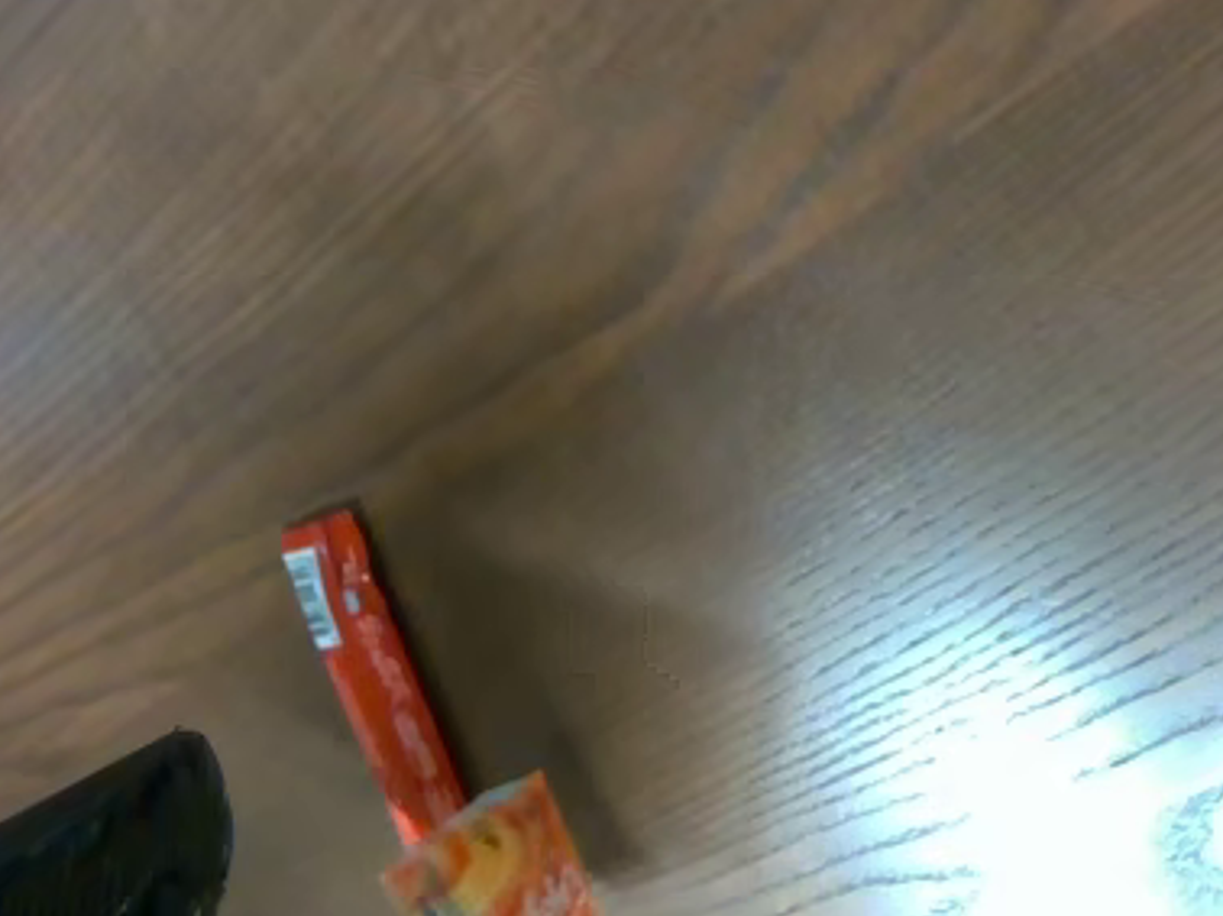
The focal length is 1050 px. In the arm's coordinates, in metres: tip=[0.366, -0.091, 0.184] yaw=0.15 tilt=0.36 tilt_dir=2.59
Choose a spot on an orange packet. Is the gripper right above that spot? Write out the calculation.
Orange packet: pixel (493, 894)
Where the gripper would land: (946, 433)
Offset right in the picture ≈ -0.109 m
Offset up in the picture ≈ -0.122 m
Picture right, in the arm's axes = (cos(yaw), sin(yaw)) = (cos(0.15), sin(0.15)) = (0.989, 0.149)
Picture up, in the arm's axes = (-sin(yaw), cos(yaw)) = (-0.149, 0.989)
Move = offset right · picture right + offset up · picture up = -0.109 · (0.989, 0.149) + (-0.122) · (-0.149, 0.989) = (-0.090, -0.137) m
Goal = tip + move = (0.366, -0.091) + (-0.090, -0.137) = (0.276, -0.228) m
Distance to move = √((-0.090)² + (-0.137)²) = 0.164 m
Lined up (within 0.02 m)? 0.164 ≥ 0.02, so no
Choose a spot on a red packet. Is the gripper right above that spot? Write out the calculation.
Red packet: pixel (354, 632)
Where the gripper would land: (946, 433)
Offset right in the picture ≈ -0.184 m
Offset up in the picture ≈ -0.074 m
Picture right, in the arm's axes = (cos(yaw), sin(yaw)) = (cos(0.15), sin(0.15)) = (0.989, 0.149)
Picture up, in the arm's axes = (-sin(yaw), cos(yaw)) = (-0.149, 0.989)
Move = offset right · picture right + offset up · picture up = -0.184 · (0.989, 0.149) + (-0.074) · (-0.149, 0.989) = (-0.171, -0.101) m
Goal = tip + move = (0.366, -0.091) + (-0.171, -0.101) = (0.195, -0.192) m
Distance to move = √((-0.171)² + (-0.101)²) = 0.199 m
Lined up (within 0.02 m)? 0.199 ≥ 0.02, so no
